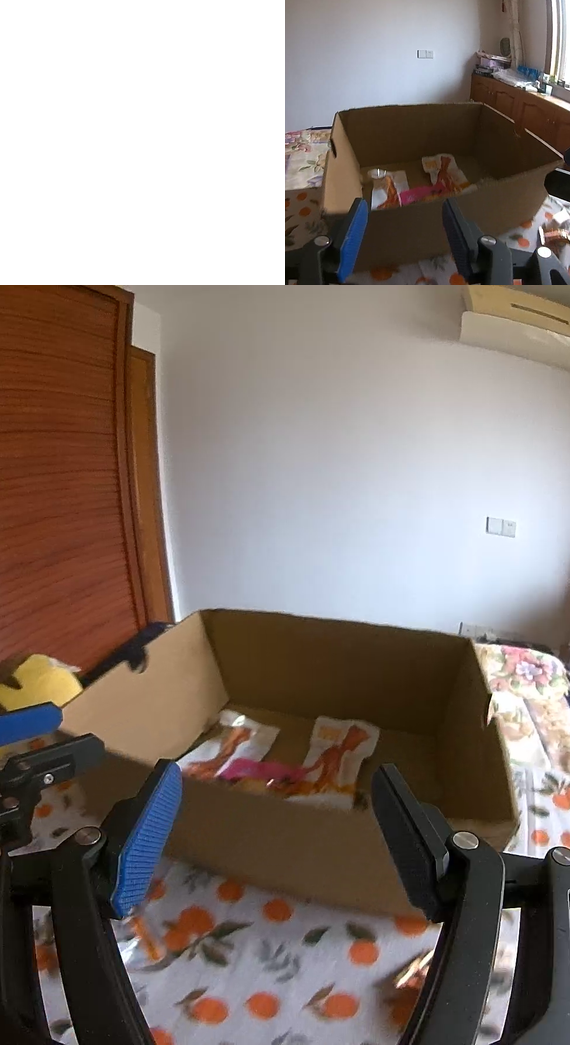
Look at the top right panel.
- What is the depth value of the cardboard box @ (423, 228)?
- 17.3 centimetres from the camera.
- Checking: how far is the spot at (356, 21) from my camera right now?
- The camera is 148.7 centimetres from the spot at (356, 21).
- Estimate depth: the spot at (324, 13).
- Close to 132.4 centimetres.
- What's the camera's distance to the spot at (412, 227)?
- It's roughly 16.6 centimetres from the lens.
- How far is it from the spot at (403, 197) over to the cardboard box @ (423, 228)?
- Best guess: 12.9 centimetres.
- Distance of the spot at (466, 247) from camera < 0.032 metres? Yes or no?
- No
